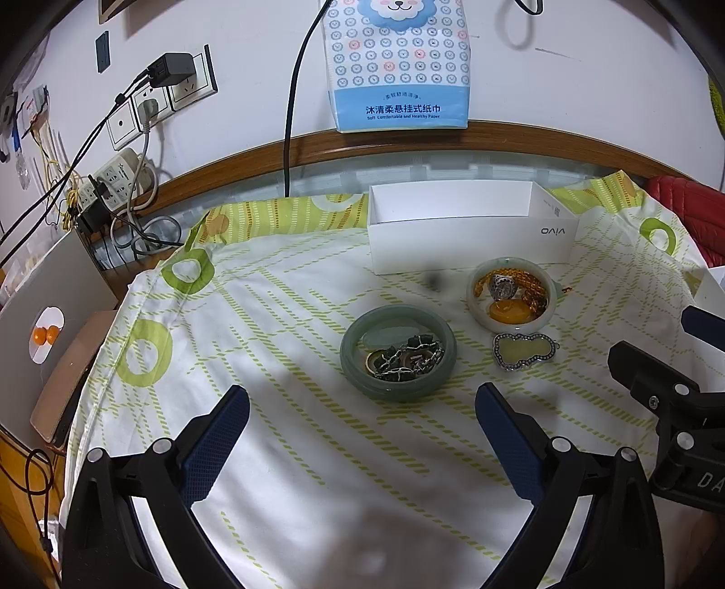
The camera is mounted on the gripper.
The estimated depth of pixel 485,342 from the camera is 17 centimetres.
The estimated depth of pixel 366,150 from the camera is 30 centimetres.
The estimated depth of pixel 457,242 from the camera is 20 centimetres.
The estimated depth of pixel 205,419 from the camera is 8 centimetres.
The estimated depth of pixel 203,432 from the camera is 7 centimetres.
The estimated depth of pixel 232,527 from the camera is 10 centimetres.
